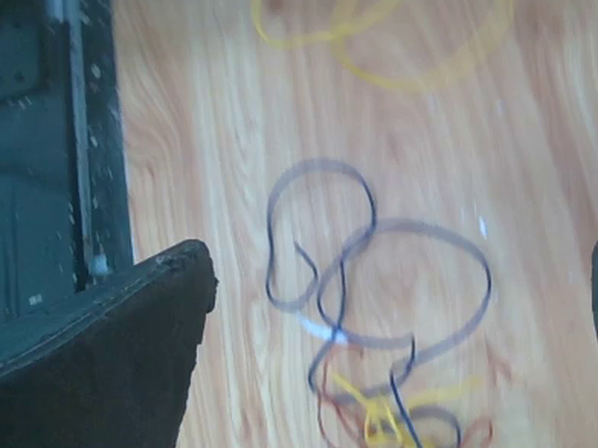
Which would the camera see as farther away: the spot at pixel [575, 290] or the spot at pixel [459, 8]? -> The spot at pixel [459, 8] lies farther out.
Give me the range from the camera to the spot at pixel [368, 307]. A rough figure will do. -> Depth: 37 cm.
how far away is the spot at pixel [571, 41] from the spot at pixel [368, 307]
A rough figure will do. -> It comes to 19 cm.
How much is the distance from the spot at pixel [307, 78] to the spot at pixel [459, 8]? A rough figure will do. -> roughly 10 cm
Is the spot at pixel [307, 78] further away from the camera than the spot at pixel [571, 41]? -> yes
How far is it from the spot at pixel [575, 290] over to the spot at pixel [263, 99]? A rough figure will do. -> About 22 cm apart.
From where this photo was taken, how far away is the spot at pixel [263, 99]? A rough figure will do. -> Around 41 cm.
